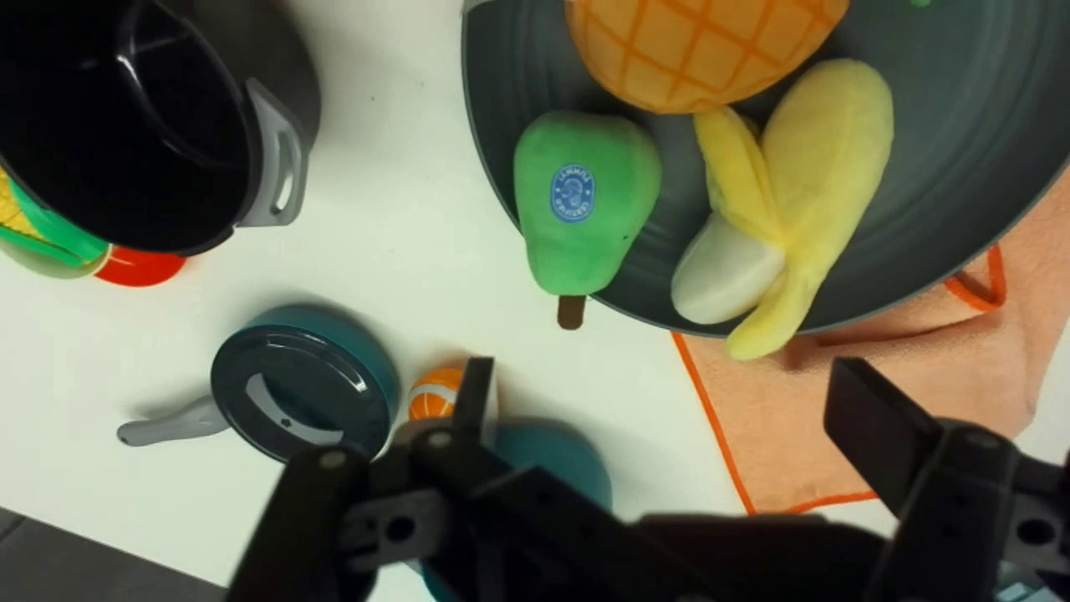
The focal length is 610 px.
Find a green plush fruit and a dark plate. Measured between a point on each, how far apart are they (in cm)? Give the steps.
Green plush fruit: at (588, 164), depth ≈ 24.5 cm
Dark plate: at (967, 57), depth ≈ 25.9 cm
Offset across the image ≈ 16.8 cm
Depth offset = 25.9 − 24.5 = 1.4 cm
Distance = √(offset across the image² + depth offset²) = √(16.8² + 1.4²) = 16.9 cm
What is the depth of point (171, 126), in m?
0.32
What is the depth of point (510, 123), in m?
0.28
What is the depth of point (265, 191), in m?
0.25
